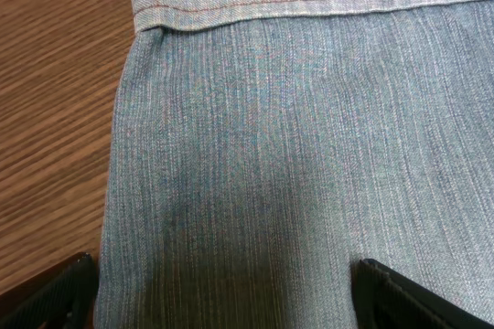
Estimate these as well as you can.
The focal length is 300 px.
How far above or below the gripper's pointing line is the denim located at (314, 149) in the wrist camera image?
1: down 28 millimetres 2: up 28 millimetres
2: up 28 millimetres

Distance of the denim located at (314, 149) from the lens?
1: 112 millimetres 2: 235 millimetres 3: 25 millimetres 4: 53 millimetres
1: 112 millimetres

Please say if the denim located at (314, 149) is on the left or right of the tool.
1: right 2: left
1: right

